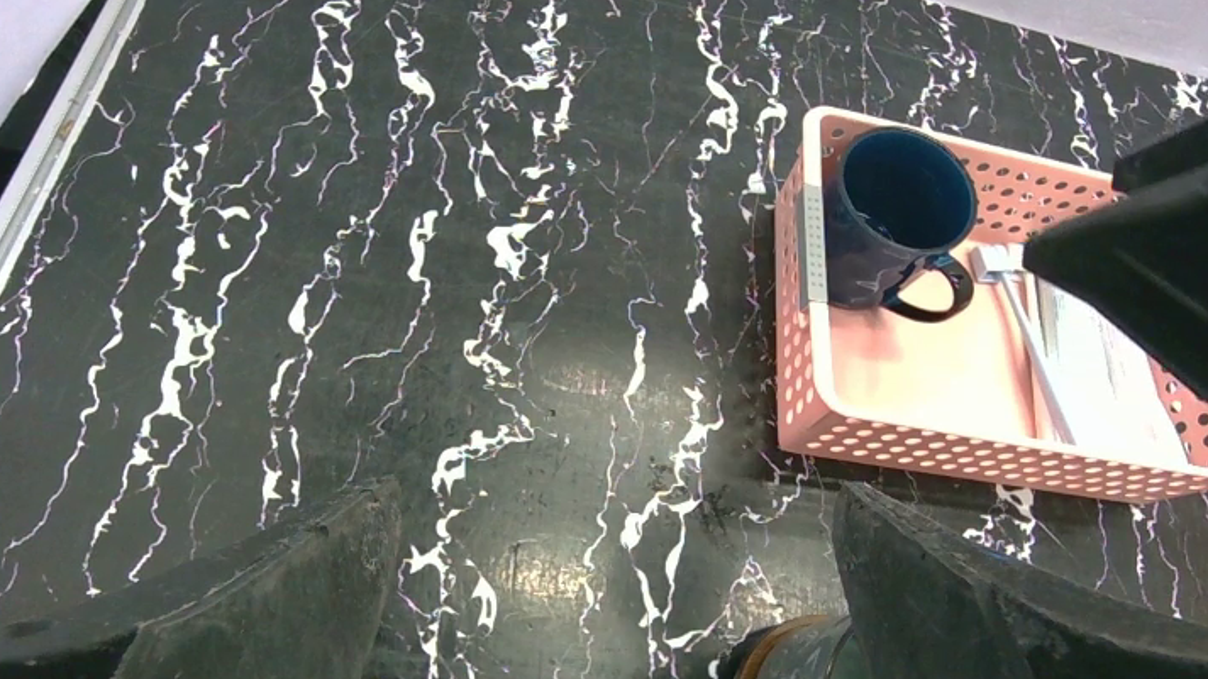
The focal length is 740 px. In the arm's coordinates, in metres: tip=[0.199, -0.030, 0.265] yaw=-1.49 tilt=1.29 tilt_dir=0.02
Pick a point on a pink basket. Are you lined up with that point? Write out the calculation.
Pink basket: at (905, 395)
Where the gripper would land if lowered vertically: (511, 635)
Gap right in the image ~ 0.248 m
Gap up in the image ~ 0.159 m
Image right, in the arm's axes = (cos(yaw), sin(yaw)) = (cos(-1.49), sin(-1.49)) = (0.081, -0.997)
Image up, in the arm's axes = (-sin(yaw), cos(yaw)) = (0.997, 0.081)
Move = gap right * image right + gap up * image up = 0.248 * (0.081, -0.997) + 0.159 * (0.997, 0.081) = (0.179, -0.234) m
Target = tip + move = (0.199, -0.030) + (0.179, -0.234) = (0.378, -0.264) m
Length of the move = sqrt(0.179**2 + (-0.234)**2) = 0.295 m
Lined up (within 0.02 m)? 0.295 >= 0.02, so no
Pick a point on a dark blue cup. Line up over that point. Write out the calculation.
Dark blue cup: at (900, 200)
Where the gripper would land if lowered vertically: (511, 635)
Gap right in the image ~ 0.236 m
Gap up in the image ~ 0.280 m
Image right, in the arm's axes = (cos(yaw), sin(yaw)) = (cos(-1.49), sin(-1.49)) = (0.081, -0.997)
Image up, in the arm's axes = (-sin(yaw), cos(yaw)) = (0.997, 0.081)
Move = gap right * image right + gap up * image up = 0.236 * (0.081, -0.997) + 0.280 * (0.997, 0.081) = (0.298, -0.213) m
Target = tip + move = (0.199, -0.030) + (0.298, -0.213) = (0.497, -0.243) m
Length of the move = sqrt(0.298**2 + (-0.213)**2) = 0.366 m
Lined up already (within 0.02 m)? 0.366 >= 0.02, so no
